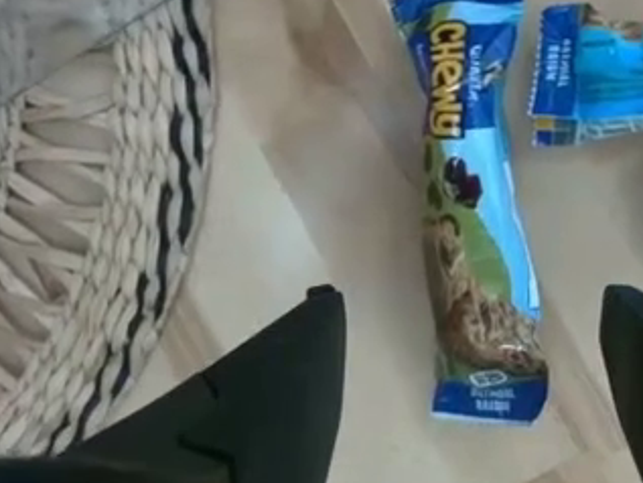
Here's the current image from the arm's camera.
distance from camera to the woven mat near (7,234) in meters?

0.233 metres, roughly.

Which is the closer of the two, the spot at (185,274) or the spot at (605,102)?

That's the spot at (605,102).

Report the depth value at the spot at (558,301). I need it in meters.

Estimated at 0.198 metres.

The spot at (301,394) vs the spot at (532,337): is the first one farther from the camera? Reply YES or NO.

NO

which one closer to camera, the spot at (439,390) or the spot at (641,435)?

It's the spot at (641,435).

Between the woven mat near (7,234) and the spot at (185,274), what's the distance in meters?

Roughly 0.060 metres in a straight line.

